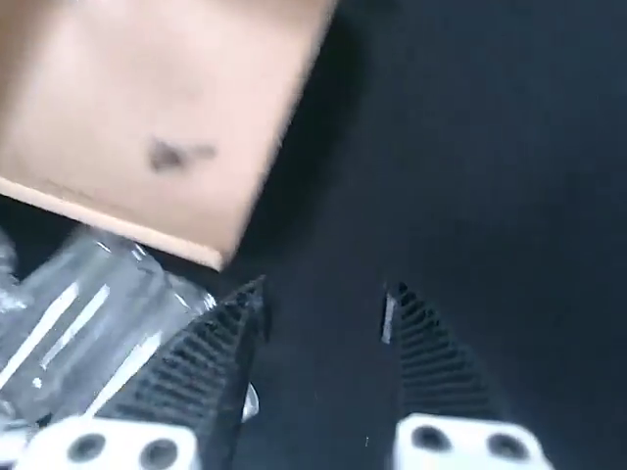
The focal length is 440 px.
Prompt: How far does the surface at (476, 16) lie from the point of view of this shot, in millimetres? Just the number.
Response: 237

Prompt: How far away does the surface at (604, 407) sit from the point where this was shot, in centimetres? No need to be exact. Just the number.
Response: 24

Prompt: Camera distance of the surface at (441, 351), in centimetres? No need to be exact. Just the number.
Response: 10

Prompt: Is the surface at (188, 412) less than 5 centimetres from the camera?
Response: No.

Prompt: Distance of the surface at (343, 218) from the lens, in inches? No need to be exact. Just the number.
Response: 9

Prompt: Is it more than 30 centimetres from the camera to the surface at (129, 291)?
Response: No.

